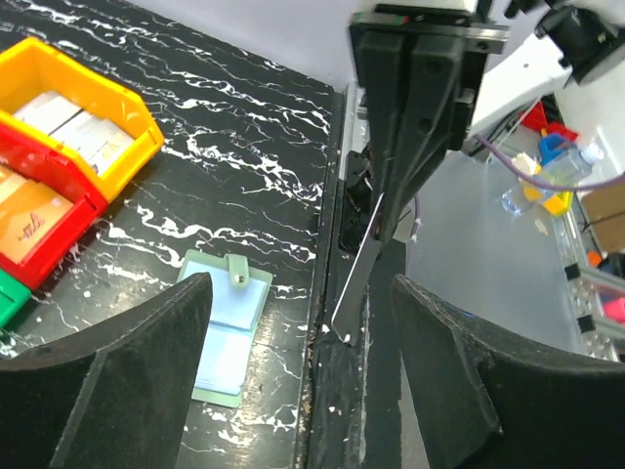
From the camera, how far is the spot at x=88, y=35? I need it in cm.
About 57.7 cm
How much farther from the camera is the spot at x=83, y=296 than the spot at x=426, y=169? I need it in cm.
About 15.1 cm
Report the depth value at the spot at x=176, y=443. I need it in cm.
About 11.1 cm
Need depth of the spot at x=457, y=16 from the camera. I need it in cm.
About 18.8 cm
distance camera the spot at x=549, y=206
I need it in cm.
About 82.5 cm
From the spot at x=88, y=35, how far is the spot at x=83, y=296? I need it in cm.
About 41.9 cm
